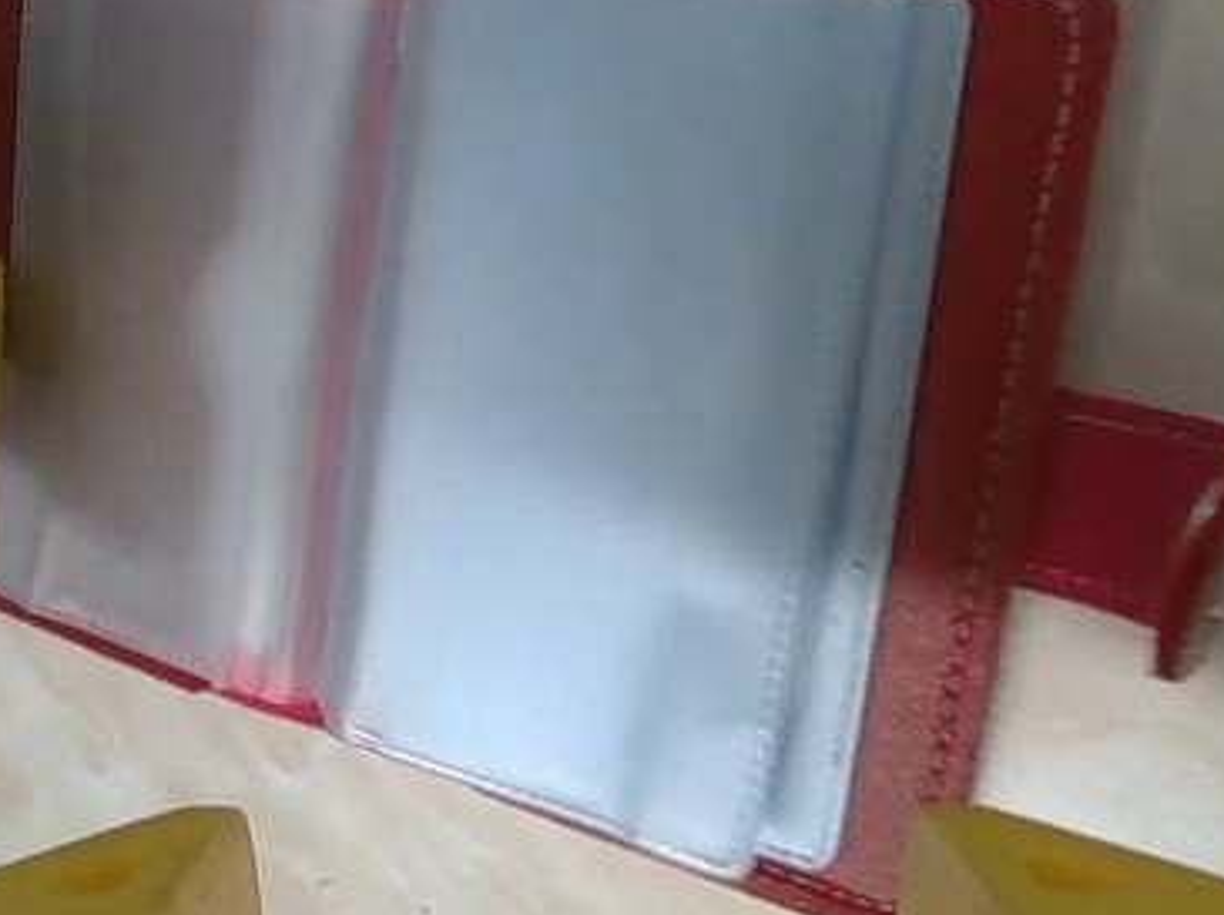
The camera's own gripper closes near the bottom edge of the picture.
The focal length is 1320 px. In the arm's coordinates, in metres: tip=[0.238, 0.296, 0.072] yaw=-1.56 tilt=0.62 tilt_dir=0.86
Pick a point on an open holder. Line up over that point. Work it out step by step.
Open holder: at (571, 363)
Spot straight below the gripper: (820, 669)
Error right in the picture ≈ -0.032 m
Error up in the picture ≈ 0.033 m
Picture right, in the arm's axes = (cos(yaw), sin(yaw)) = (cos(-1.56), sin(-1.56)) = (0.011, -1.000)
Picture up, in the arm's axes = (-sin(yaw), cos(yaw)) = (1.000, 0.011)
Move = error right · picture right + error up · picture up = -0.032 · (0.011, -1.000) + 0.033 · (1.000, 0.011) = (0.033, 0.032) m
Target = tip + move = (0.238, 0.296) + (0.033, 0.032) = (0.271, 0.328) m
Length of the move = √(0.033² + 0.032²) = 0.046 m
Lined up already (within 0.02 m)? 0.046 ≥ 0.02, so no
